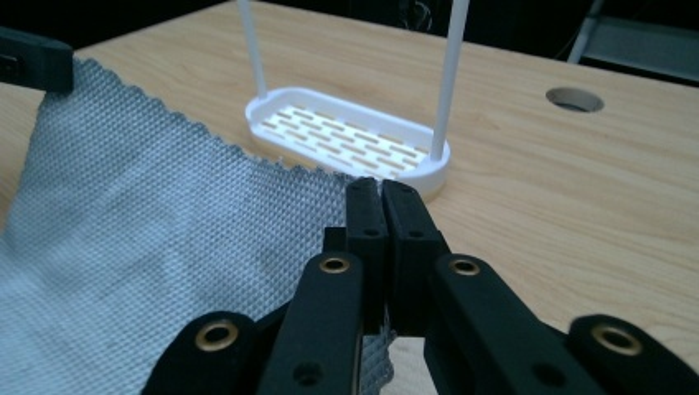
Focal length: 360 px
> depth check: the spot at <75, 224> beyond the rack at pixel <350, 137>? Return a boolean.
False
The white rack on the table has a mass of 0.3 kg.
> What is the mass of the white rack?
0.3 kg
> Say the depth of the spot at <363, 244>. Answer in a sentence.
That's 77 mm.
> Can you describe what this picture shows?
A black robotic gripper holds a grey-blue cloth above a light wooden table, with a white slotted rack with upright posts standing behind it.
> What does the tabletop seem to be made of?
Light wood or wood-look laminate
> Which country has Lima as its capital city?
Peru
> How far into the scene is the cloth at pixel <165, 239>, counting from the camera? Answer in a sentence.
I'd estimate 182 mm.
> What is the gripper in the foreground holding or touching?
It is gripping the edge of a grey-blue textured cloth.
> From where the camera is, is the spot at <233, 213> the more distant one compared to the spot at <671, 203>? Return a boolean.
False
